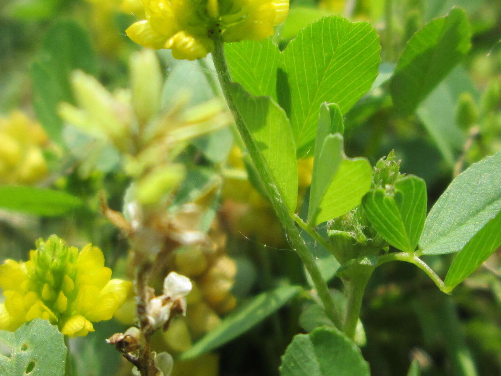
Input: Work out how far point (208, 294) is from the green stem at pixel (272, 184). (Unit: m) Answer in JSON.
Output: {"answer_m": 0.020}
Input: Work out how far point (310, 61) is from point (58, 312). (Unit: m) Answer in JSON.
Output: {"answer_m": 0.028}
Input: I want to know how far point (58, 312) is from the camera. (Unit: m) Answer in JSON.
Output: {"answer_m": 0.068}
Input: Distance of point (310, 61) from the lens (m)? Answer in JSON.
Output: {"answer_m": 0.069}
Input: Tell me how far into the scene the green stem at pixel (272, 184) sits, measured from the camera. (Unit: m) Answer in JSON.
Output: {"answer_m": 0.065}
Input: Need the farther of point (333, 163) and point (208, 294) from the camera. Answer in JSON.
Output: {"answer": "point (208, 294)"}
